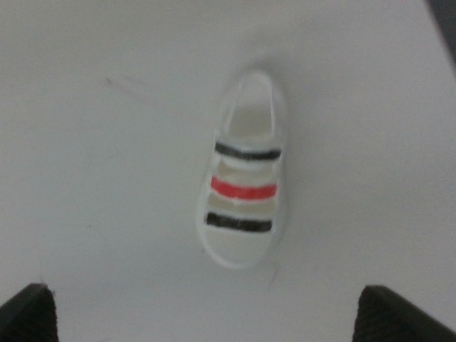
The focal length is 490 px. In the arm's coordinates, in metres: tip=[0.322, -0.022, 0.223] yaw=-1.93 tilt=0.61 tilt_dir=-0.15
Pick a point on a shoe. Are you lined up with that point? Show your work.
Shoe: at (244, 187)
Spot straight below the gripper: (234, 317)
Offset right in the picture ≈ 0.009 m
Offset up in the picture ≈ 0.075 m
Picture right, in the arm's axes = (cos(yaw), sin(yaw)) = (cos(-1.93), sin(-1.93)) = (-0.352, -0.936)
Picture up, in the arm's axes = (-sin(yaw), cos(yaw)) = (0.936, -0.352)
Move = offset right * picture right + offset up * picture up = 0.009 * (-0.352, -0.936) + 0.075 * (0.936, -0.352) = (0.067, -0.035) m
New position = tip + move = (0.322, -0.022) + (0.067, -0.035) = (0.389, -0.057) m
Length of the move = sqrt(0.067^2 + (-0.035)^2) = 0.076 m
Lined up (within 0.02 m)? 0.076 >= 0.02, so no
